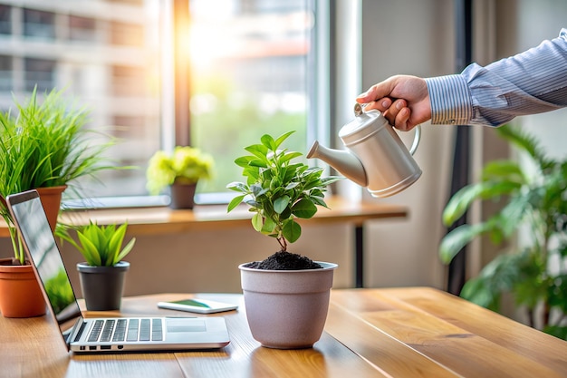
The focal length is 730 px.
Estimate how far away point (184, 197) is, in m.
2.924
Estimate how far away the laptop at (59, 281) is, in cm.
124.9
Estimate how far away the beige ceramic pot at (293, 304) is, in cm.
119.5
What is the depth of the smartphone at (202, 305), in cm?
155.8
